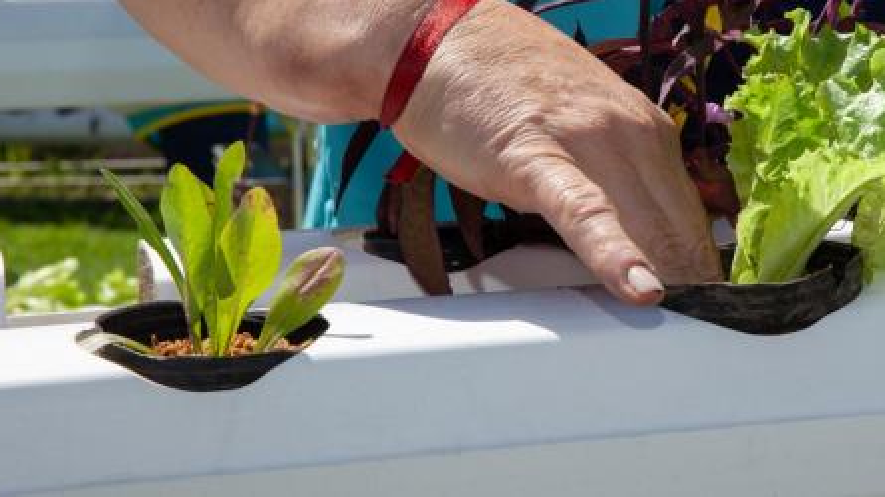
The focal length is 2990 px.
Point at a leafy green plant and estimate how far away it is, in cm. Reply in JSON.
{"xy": [858, 150], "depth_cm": 129.0}
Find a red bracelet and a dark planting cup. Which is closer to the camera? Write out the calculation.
Red bracelet: at (424, 48), depth ≈ 127.8 cm
Dark planting cup: at (189, 366), depth ≈ 113.1 cm
Comparison: 113.1 < 127.8
Answer: dark planting cup
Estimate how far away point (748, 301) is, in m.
1.188
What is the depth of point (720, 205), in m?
1.341
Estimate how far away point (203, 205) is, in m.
1.226
